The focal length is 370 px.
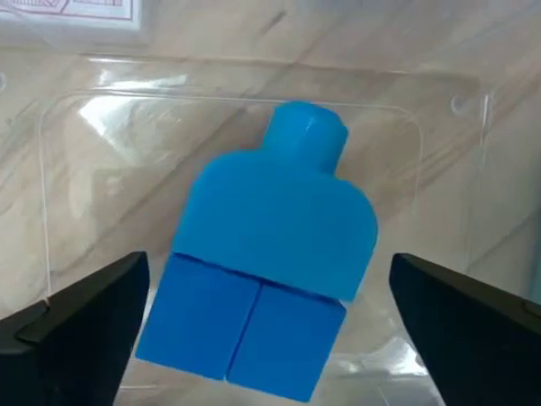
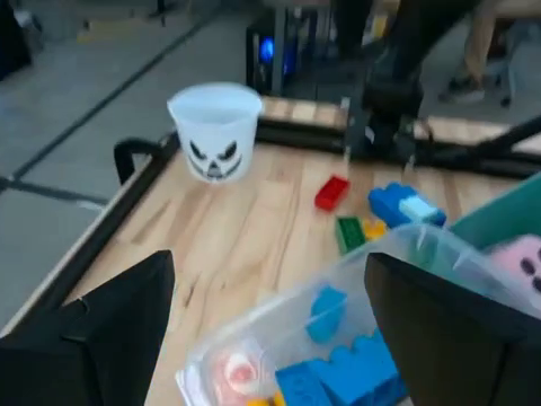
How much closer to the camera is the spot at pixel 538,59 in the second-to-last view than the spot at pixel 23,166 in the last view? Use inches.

72.9

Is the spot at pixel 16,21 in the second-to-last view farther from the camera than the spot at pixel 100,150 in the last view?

no

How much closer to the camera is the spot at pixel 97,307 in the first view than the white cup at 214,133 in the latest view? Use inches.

18.6

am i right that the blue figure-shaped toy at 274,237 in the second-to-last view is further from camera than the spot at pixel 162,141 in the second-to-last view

no

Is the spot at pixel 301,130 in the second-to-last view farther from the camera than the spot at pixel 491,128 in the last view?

no

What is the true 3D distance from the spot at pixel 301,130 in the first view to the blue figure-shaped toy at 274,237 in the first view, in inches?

1.4

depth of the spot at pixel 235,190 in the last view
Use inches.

23.6

